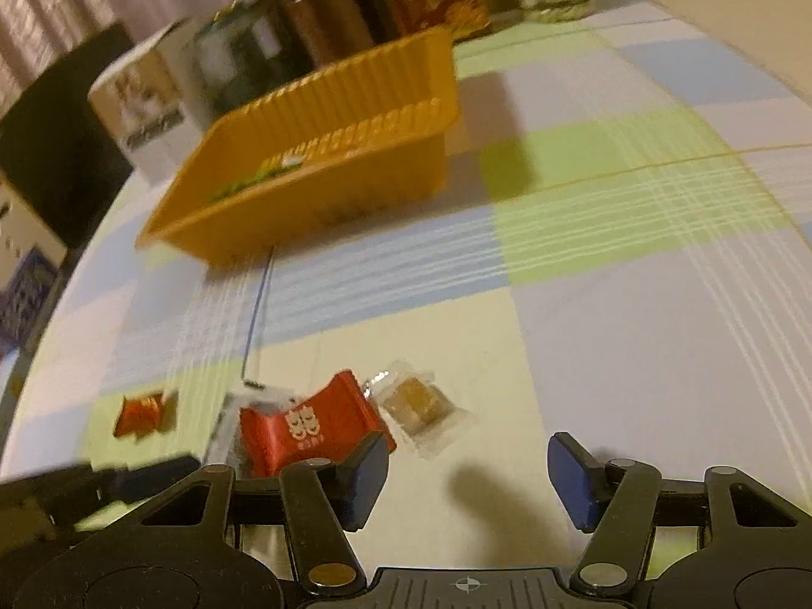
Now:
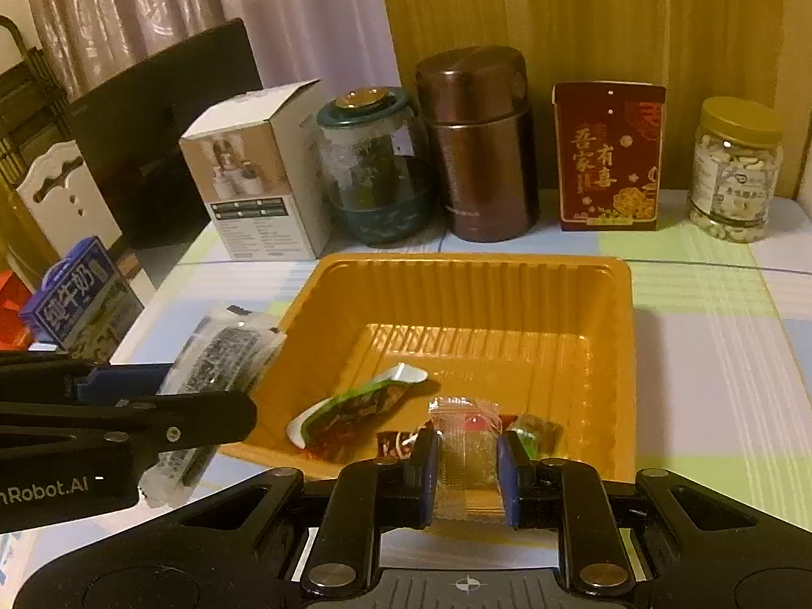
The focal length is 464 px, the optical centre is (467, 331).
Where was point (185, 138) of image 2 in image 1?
[92, 92]
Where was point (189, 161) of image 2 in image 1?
[98, 108]
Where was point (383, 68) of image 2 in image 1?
hidden
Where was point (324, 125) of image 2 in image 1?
[199, 36]
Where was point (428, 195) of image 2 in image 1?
[295, 67]
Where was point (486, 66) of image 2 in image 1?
out of view
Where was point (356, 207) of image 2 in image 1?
[238, 92]
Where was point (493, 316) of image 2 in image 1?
[356, 111]
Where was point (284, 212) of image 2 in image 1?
[182, 118]
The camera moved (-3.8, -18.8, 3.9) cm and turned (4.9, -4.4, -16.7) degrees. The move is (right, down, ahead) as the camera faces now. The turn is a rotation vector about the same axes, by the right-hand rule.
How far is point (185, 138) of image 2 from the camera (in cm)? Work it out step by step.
In image 1: (92, 92)
Lens distortion: too large to triangulate
Estimated depth ≈ 41.3 cm
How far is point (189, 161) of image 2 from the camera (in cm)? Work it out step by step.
In image 1: (98, 108)
Lens distortion: too large to triangulate
Estimated depth ≈ 43.3 cm
